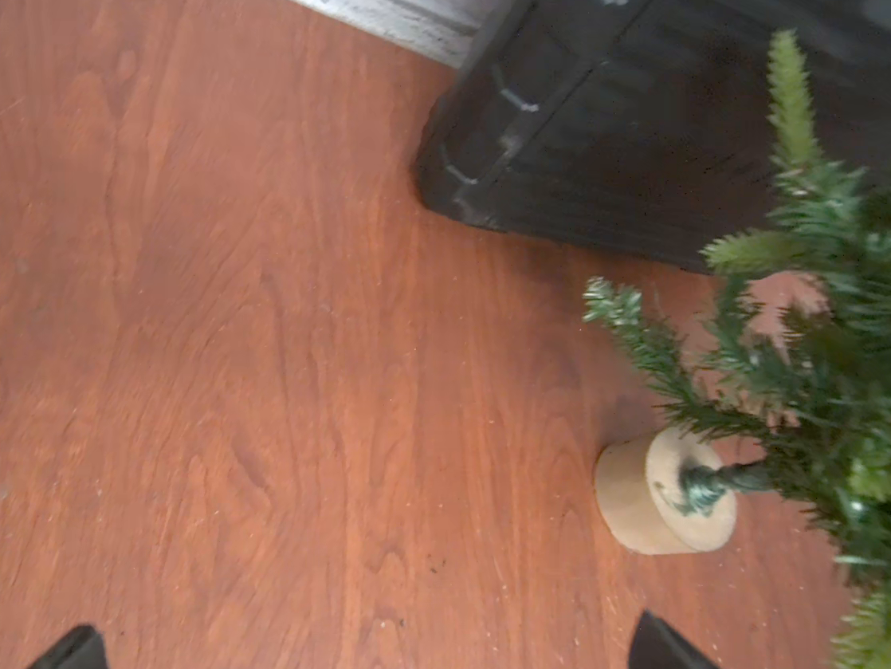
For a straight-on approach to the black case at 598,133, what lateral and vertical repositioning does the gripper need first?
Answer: 13.5 cm right and 4.3 cm up
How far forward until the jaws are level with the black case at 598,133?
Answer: 27.3 cm
